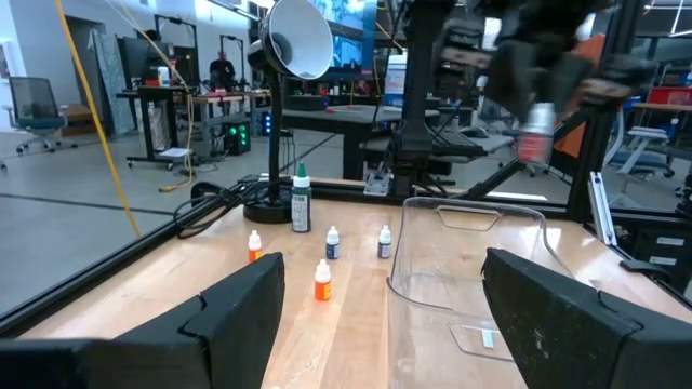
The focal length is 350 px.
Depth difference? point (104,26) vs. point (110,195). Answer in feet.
4.4 ft
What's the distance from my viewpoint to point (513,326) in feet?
0.3 ft
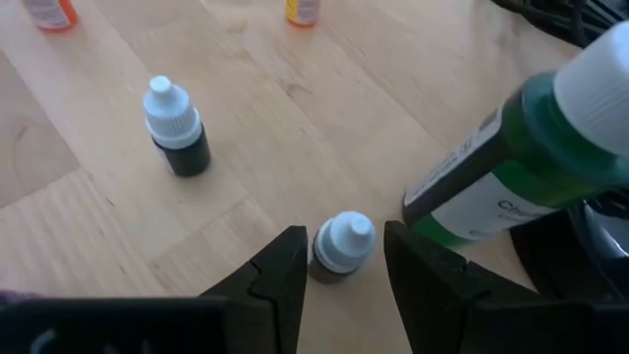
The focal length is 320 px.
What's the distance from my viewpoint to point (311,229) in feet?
0.4 ft
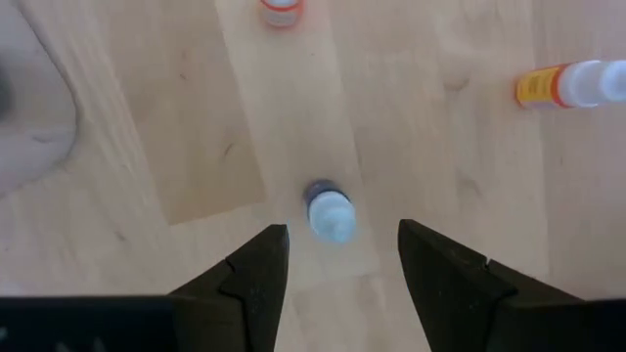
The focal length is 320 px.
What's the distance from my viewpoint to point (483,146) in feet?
0.5 ft
